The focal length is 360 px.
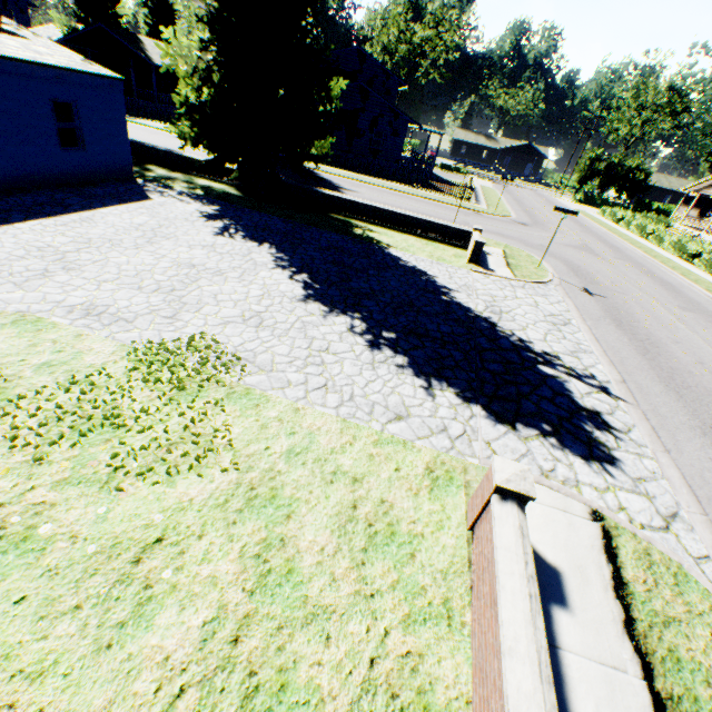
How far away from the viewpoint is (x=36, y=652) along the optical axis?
282 centimetres

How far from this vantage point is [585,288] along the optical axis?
1475cm

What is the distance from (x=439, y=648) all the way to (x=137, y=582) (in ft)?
9.58

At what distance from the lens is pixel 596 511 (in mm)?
4988

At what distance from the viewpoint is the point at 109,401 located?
5047 mm

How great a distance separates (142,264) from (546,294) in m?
12.9

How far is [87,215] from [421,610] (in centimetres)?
1314

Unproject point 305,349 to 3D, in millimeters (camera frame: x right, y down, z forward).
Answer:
(-1005, -121, 7066)

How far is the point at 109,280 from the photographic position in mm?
7785

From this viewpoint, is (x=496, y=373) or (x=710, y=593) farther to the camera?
(x=496, y=373)

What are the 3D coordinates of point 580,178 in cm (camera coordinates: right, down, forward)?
(3286, -2601, 5219)

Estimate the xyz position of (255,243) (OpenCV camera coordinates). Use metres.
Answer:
(-3.27, -3.67, 11.57)

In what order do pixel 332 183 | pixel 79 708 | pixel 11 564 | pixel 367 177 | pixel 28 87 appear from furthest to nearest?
pixel 367 177 > pixel 332 183 > pixel 28 87 > pixel 11 564 > pixel 79 708

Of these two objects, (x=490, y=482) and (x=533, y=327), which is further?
(x=533, y=327)

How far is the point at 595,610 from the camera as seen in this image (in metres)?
3.86

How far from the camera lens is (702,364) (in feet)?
34.3

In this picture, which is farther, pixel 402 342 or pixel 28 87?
pixel 28 87

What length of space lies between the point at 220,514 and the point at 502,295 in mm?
10902

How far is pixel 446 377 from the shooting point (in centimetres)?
723

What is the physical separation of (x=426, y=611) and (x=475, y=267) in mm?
12590

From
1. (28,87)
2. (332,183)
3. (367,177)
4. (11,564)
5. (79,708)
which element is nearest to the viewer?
(79,708)

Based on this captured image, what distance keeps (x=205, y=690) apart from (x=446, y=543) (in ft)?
8.95

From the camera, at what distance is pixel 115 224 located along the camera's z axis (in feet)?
34.6
